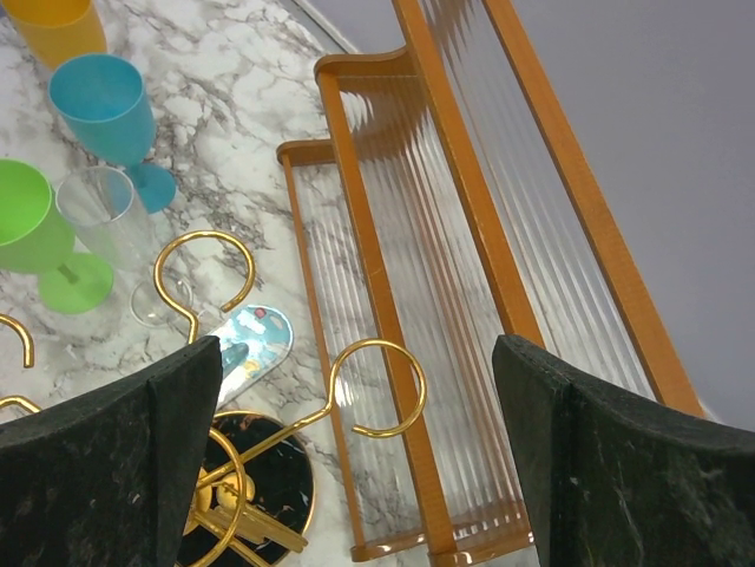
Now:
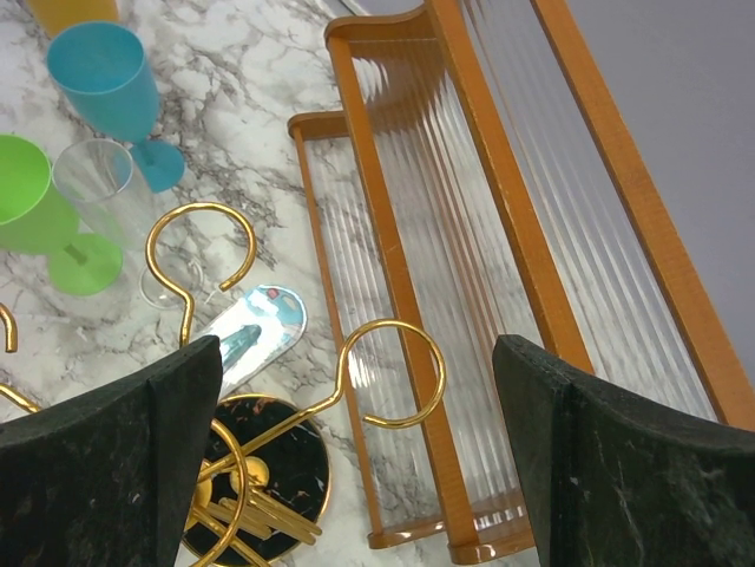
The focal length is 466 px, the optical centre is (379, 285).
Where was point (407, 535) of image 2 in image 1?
[388, 548]
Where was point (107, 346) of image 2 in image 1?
[96, 364]
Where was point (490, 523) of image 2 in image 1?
[468, 534]
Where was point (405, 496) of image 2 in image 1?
[387, 511]
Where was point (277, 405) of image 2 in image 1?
[264, 422]
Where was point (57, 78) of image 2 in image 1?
[58, 106]
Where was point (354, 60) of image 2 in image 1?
[341, 94]
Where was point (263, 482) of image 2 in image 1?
[249, 497]
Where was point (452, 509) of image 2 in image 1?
[432, 518]
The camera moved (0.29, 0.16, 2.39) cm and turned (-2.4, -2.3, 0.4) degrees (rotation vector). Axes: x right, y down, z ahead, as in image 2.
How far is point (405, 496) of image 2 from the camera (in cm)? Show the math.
Same point in image 1: (387, 511)
Lens distortion: small
Corrected for the turn = (387, 511) rotated by (2.4, 2.3, -0.4) degrees = (407, 488)
Parallax in y = 488 − 496 = -8 px, too small to triangulate
Depth by eye ≈ 47.2 cm
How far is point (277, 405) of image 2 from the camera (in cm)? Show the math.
Same point in image 1: (264, 422)
Lens distortion: small
Corrected for the turn = (264, 422) rotated by (2.4, 2.3, -0.4) degrees = (286, 401)
Parallax in x = 286 − 277 = 9 px, too small to triangulate
Depth by eye ≈ 46.5 cm
